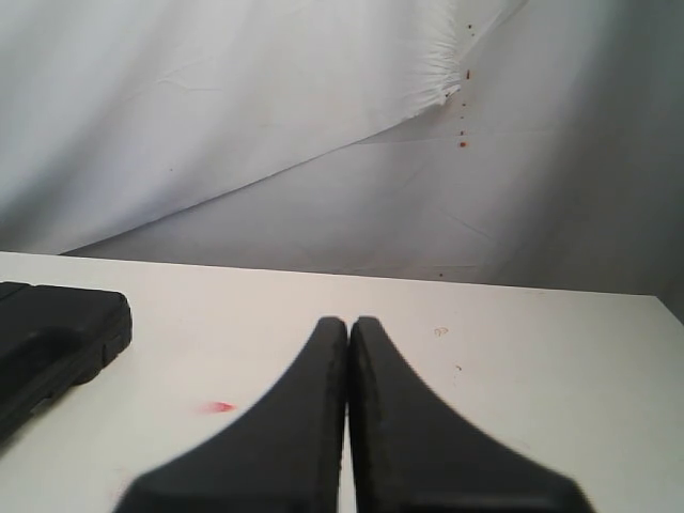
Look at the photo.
Is the point at (x=102, y=342) farther from the camera than the point at (x=327, y=360), or is it the other way around? Tell me briefly. -> Looks like the point at (x=102, y=342).
Is the point at (x=481, y=151) less than 500 millimeters out from the lens? Return a boolean. -> false
When you look at this photo, can you tell me which of the two, the point at (x=459, y=173) or the point at (x=270, y=304), is positioned farther away from the camera that took it? Answer in a sentence. -> The point at (x=459, y=173) is the more distant one.
If you measured straight from the point at (x=327, y=360) to the point at (x=682, y=310) with a ruler, what would you get? Tell me briefly. -> Best guess: 1052 millimeters.
